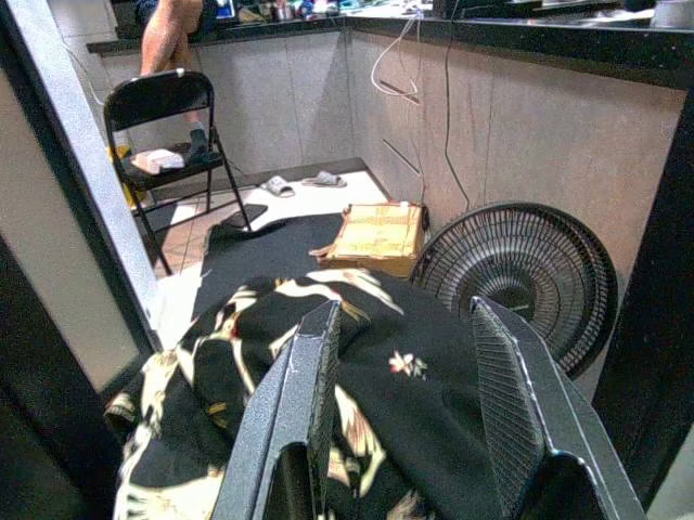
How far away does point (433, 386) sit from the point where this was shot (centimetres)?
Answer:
Looking through the camera, point (433, 386) is about 37 centimetres away.
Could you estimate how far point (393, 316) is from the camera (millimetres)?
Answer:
Looking through the camera, point (393, 316) is about 432 millimetres away.
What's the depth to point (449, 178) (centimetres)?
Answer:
Point (449, 178) appears at a camera distance of 130 centimetres.
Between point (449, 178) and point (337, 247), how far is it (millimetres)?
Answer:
The actual distance between point (337, 247) and point (449, 178) is close to 394 millimetres.
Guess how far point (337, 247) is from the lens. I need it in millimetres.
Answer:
From where the picture was taken, point (337, 247) is about 1377 millimetres away.
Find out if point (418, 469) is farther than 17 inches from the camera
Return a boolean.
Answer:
false
